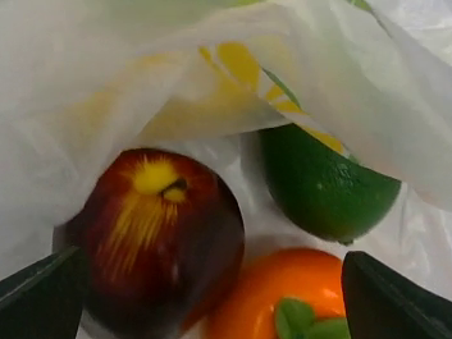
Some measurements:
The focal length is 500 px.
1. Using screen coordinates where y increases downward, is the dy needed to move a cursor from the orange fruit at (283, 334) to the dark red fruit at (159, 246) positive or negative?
negative
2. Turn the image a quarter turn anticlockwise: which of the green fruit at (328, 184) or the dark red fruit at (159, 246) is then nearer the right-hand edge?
the dark red fruit
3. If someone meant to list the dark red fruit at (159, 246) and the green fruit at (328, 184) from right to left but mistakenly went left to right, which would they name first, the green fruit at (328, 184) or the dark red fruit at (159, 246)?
the dark red fruit
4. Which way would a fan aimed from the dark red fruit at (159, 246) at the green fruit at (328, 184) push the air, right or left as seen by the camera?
right
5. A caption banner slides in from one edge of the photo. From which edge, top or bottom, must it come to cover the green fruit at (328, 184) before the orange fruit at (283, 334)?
top
